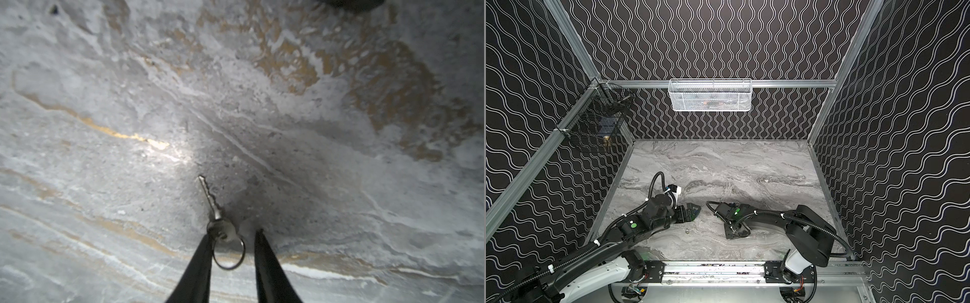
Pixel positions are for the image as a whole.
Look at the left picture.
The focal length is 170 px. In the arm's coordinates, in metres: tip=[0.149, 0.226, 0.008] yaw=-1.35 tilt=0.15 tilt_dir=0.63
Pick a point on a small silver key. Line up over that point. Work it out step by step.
Small silver key: at (209, 196)
Where the gripper would land: (232, 241)
Gap right in the image ≈ -0.011 m
Gap up in the image ≈ 0.027 m
Image right, in the arm's axes = (cos(yaw), sin(yaw)) = (cos(-1.35), sin(-1.35)) = (0.219, -0.976)
Image up, in the arm's axes = (-sin(yaw), cos(yaw)) = (0.976, 0.219)
Move = gap right × image right + gap up × image up = -0.011 × (0.219, -0.976) + 0.027 × (0.976, 0.219) = (0.024, 0.017) m
New position = tip + move = (0.149, 0.226) + (0.024, 0.017) = (0.173, 0.243) m
Distance to move = √(0.024² + 0.017²) = 0.029 m
Lined up already (within 0.02 m)? 0.029 ≥ 0.02, so no
